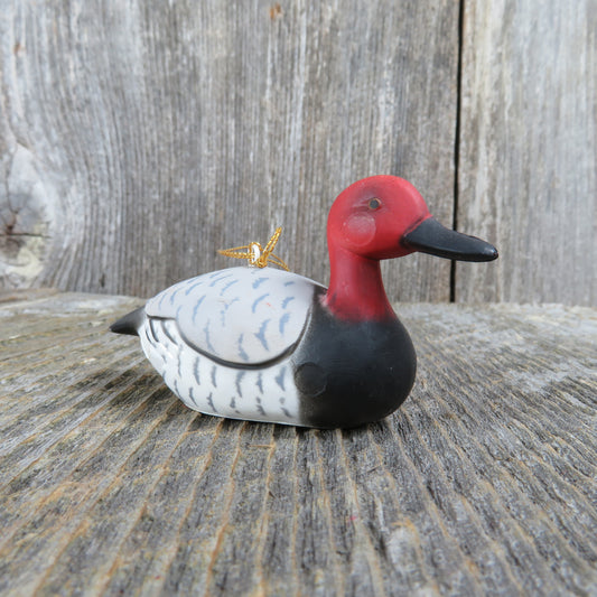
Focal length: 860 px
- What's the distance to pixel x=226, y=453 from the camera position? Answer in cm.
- About 15.7 cm from the camera.
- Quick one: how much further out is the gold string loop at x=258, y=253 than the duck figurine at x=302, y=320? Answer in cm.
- Approximately 3.0 cm.
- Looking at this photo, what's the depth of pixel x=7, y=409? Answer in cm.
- The depth is 17.7 cm.
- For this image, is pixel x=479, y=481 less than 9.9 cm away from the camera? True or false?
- false
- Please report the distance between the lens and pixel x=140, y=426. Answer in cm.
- Close to 16.9 cm.
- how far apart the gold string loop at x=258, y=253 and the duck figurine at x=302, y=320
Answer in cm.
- That's roughly 3.5 cm.
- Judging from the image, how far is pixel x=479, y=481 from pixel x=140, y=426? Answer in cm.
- Somewhere around 6.6 cm.
